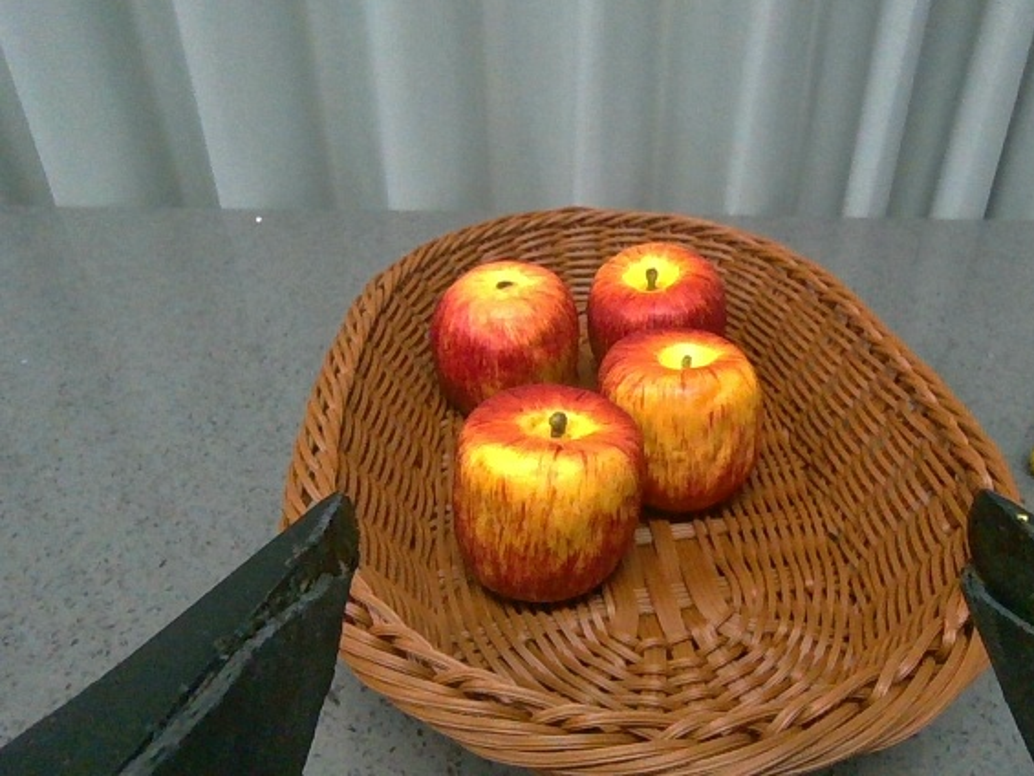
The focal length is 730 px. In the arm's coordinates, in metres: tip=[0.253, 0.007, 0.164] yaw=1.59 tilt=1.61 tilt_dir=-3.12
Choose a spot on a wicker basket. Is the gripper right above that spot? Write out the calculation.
Wicker basket: at (787, 630)
Spot straight below the gripper: below the picture
Offset right in the picture ≈ 0.063 m
Offset up in the picture ≈ 0.094 m
Picture right, in the arm's axes = (cos(yaw), sin(yaw)) = (cos(1.59), sin(1.59)) = (-0.019, 1.000)
Picture up, in the arm's axes = (-sin(yaw), cos(yaw)) = (-1.000, -0.019)
Move = offset right × picture right + offset up × picture up = 0.063 × (-0.019, 1.000) + 0.094 × (-1.000, -0.019) = (-0.095, 0.061) m
Goal = tip + move = (0.253, 0.007) + (-0.095, 0.061) = (0.158, 0.068) m
Distance to move = √((-0.095)² + 0.061²) = 0.113 m
Lined up (within 0.02 m)? 0.113 ≥ 0.02, so no
